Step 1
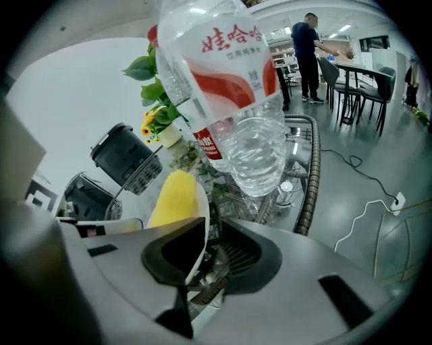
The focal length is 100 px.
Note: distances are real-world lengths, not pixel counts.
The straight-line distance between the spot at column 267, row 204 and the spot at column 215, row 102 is twelve centimetres.
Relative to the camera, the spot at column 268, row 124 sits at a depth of six centimetres.
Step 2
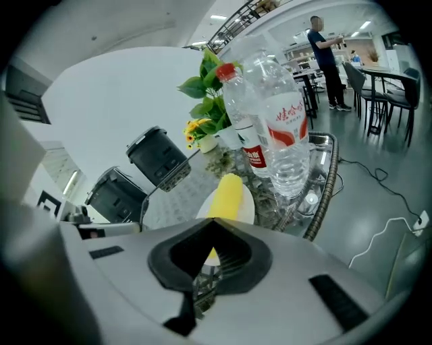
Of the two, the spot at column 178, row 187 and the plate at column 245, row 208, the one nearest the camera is the plate at column 245, row 208.
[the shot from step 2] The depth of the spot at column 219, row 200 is eighteen centimetres.
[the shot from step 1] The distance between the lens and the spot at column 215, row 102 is five centimetres.
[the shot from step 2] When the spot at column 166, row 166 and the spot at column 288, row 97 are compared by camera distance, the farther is the spot at column 166, row 166.
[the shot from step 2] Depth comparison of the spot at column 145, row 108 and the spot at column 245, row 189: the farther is the spot at column 145, row 108.
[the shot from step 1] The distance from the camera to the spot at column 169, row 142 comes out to forty-two centimetres.
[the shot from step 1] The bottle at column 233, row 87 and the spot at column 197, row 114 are seven centimetres apart.
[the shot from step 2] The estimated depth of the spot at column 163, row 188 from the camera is fifty-one centimetres.
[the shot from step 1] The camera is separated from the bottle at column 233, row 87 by four centimetres.
